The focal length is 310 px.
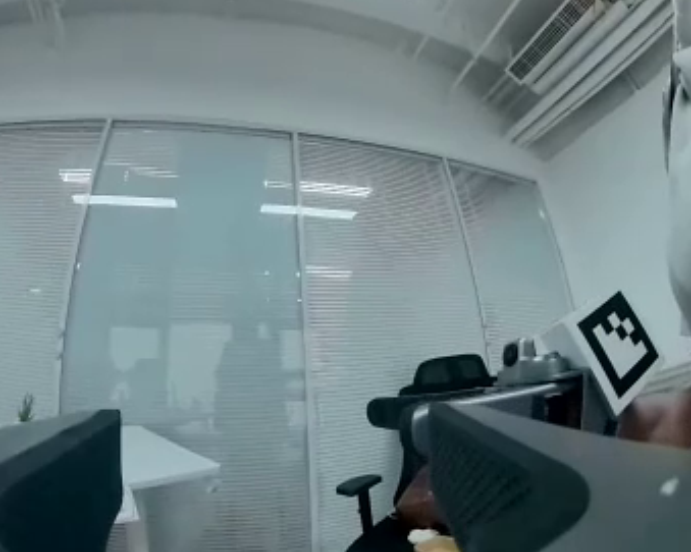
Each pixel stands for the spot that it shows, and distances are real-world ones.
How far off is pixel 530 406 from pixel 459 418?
0.101 metres

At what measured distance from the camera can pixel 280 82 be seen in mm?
1836

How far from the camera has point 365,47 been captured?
2.303 m

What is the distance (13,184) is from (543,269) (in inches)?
140.21

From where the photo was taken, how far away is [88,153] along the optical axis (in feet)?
4.059

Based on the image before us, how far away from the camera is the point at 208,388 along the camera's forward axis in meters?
1.191

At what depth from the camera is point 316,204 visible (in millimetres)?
1654

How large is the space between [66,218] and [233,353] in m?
1.088

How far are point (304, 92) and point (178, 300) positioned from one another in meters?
1.596

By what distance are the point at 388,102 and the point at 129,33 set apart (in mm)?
2043

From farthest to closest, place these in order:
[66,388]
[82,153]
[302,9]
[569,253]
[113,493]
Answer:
1. [569,253]
2. [302,9]
3. [82,153]
4. [66,388]
5. [113,493]

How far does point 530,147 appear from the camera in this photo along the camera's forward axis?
276.9cm

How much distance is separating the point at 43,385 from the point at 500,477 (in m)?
1.605

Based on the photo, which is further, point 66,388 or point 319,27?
point 319,27

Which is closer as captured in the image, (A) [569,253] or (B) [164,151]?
(B) [164,151]

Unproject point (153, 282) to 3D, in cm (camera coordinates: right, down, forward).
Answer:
(-86.1, 3.5, 121.6)

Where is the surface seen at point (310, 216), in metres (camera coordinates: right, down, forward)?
(-0.181, -0.318, 1.618)

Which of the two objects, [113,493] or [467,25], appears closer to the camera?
[113,493]

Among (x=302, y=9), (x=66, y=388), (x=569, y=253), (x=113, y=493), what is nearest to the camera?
(x=113, y=493)

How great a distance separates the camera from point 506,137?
2.631 metres

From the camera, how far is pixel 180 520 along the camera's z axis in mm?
979

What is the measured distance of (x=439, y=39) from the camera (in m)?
2.192

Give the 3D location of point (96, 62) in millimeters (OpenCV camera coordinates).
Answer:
(-1622, -1470, 1369)
